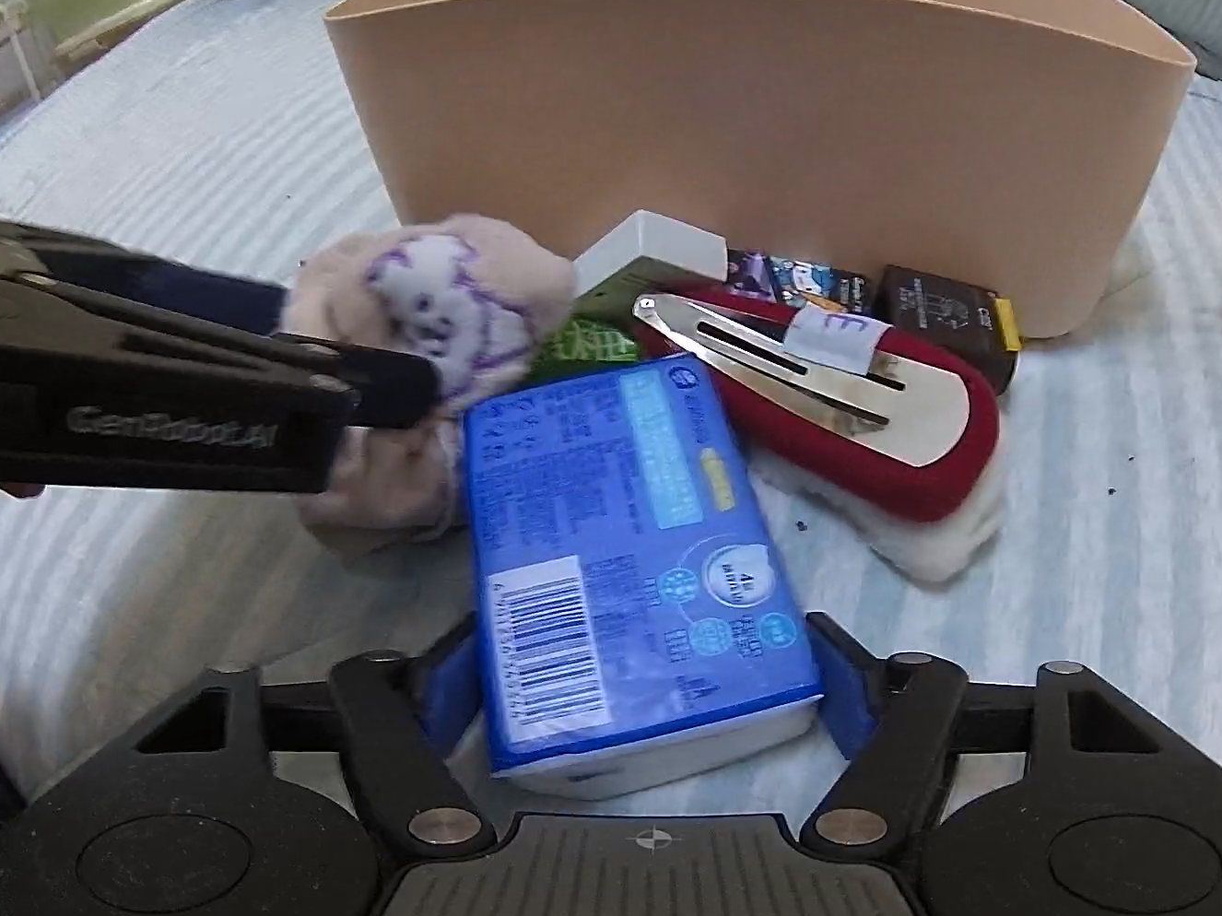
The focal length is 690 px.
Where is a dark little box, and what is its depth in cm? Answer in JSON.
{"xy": [947, 310], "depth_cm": 19.0}
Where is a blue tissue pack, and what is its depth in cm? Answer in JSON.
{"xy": [629, 549], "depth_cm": 14.1}
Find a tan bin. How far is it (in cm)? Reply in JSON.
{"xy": [749, 125], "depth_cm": 17.2}
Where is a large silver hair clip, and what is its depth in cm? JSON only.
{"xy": [804, 383], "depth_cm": 16.8}
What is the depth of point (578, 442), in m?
0.158
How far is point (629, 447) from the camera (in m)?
0.156
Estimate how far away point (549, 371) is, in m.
0.177
